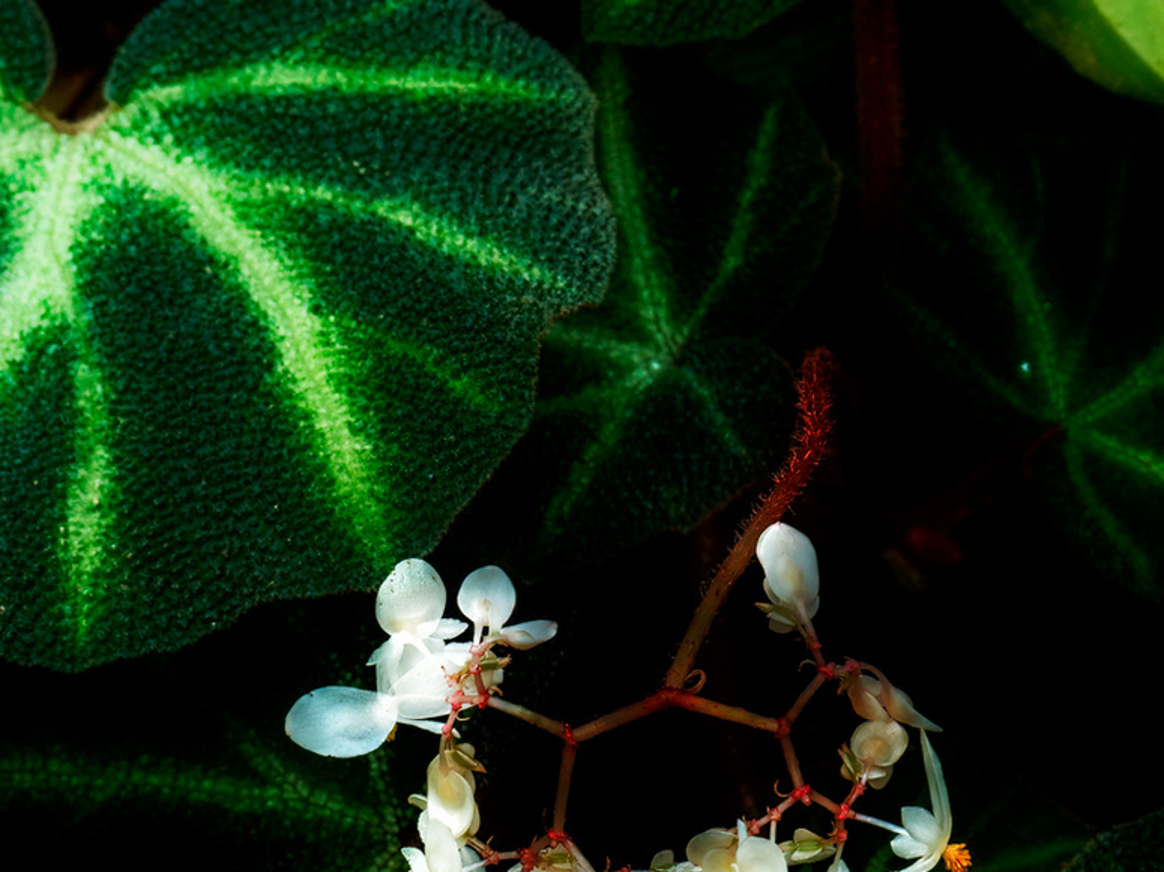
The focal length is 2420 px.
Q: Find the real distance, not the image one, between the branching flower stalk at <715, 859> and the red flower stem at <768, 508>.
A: 32mm
